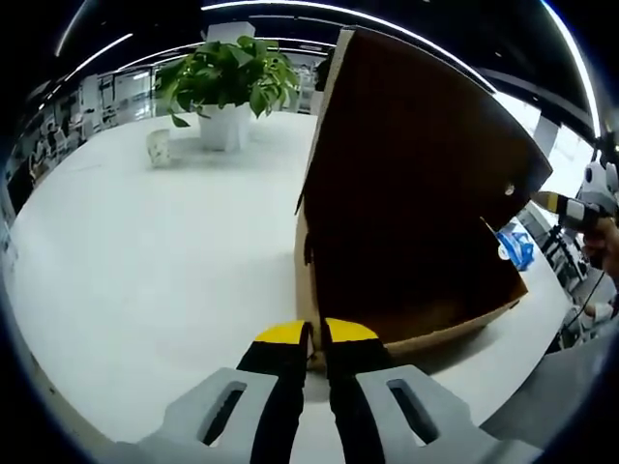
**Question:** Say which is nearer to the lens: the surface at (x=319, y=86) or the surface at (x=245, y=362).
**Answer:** The surface at (x=245, y=362).

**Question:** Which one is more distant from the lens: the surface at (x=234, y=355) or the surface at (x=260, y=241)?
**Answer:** The surface at (x=260, y=241).

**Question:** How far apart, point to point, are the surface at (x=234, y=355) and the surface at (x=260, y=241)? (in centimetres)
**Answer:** 15.2 centimeters.

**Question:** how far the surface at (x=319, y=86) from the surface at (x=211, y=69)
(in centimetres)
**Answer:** 252.1 centimeters.

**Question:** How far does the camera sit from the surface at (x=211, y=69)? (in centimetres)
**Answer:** 26.9 centimeters.

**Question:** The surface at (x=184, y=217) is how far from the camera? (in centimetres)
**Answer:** 27.1 centimeters.

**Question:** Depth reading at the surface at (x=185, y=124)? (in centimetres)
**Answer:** 41.3 centimeters.

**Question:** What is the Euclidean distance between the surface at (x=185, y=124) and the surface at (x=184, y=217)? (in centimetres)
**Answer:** 33.6 centimeters.

